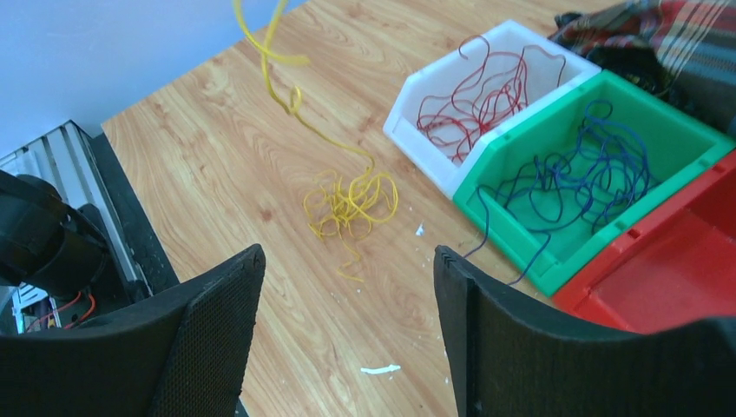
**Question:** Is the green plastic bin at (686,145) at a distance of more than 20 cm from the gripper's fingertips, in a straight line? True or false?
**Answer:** true

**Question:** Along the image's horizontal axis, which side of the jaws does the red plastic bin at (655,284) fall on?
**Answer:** right

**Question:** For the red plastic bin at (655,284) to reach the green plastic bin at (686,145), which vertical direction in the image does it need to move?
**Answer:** up

